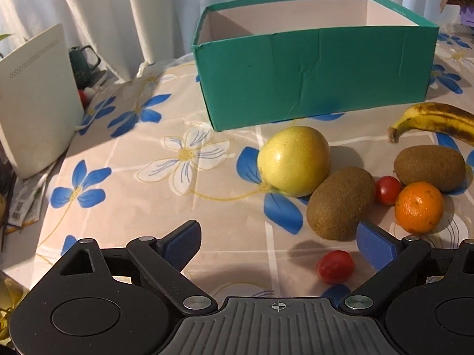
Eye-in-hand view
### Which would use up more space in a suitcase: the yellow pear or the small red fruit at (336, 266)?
The yellow pear.

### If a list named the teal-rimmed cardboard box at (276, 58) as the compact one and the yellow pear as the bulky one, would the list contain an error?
Yes.

